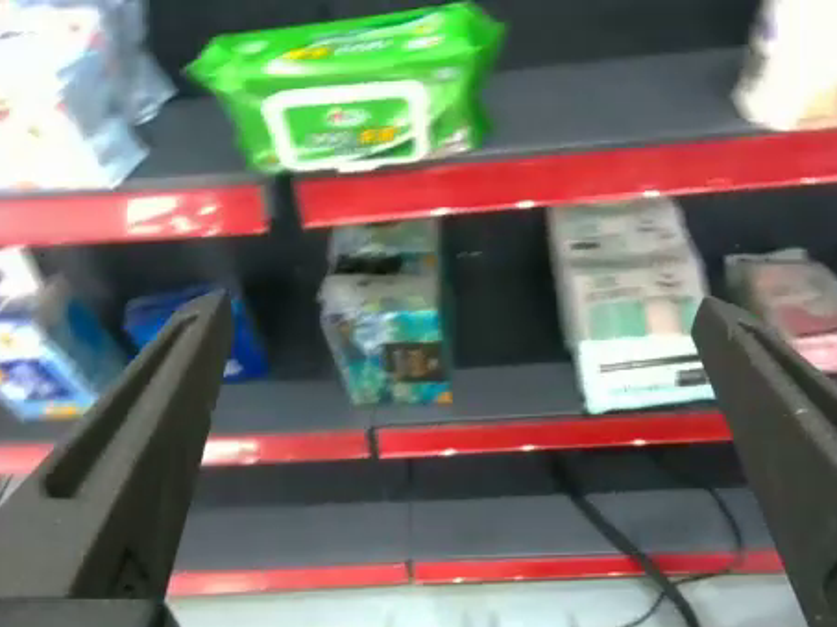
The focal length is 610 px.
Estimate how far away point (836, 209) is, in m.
0.889
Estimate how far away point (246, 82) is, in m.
0.428
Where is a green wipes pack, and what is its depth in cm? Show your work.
Position in the image: (346, 84)
Edges: (226, 111), (486, 75)
Size in pixels = √((486 - 226)² + (111 - 75)²) = 262 px
Real size ≈ 19.1 cm
Distance from the camera = focal length × real size / size in pixels = 610 × 19.1 / 262 = 44.5 cm
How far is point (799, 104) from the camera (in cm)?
45.1
